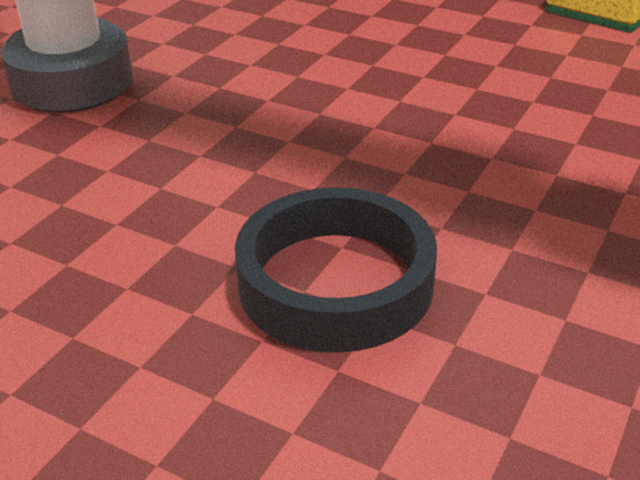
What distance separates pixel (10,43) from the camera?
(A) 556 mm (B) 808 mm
(A)
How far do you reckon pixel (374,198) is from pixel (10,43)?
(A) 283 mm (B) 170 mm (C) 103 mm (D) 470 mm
(A)
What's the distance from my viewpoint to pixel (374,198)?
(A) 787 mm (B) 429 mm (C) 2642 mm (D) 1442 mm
(B)
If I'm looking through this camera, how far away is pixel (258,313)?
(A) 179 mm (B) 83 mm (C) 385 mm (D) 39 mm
(C)
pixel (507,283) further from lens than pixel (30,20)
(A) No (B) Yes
(A)
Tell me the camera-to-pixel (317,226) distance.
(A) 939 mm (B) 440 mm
(B)
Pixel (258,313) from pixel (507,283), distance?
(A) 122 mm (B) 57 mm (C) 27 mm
(A)
